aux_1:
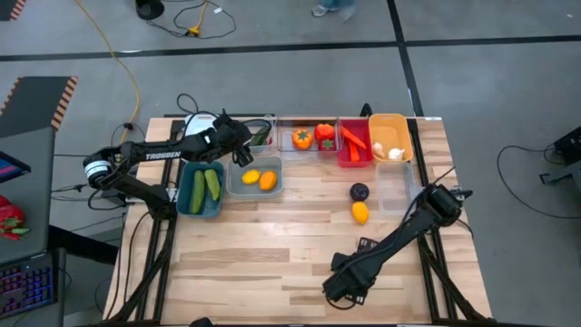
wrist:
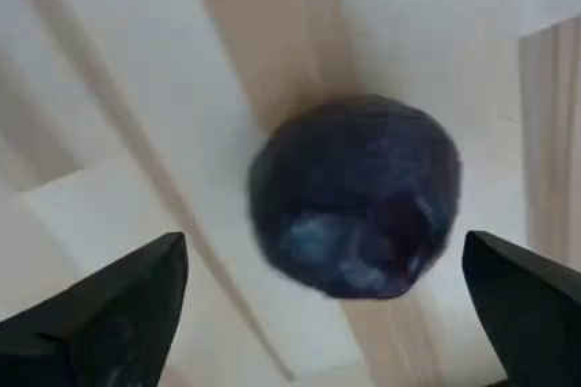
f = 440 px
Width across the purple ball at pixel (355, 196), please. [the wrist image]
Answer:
The true width of the purple ball at pixel (355, 196) is 2.3 inches.
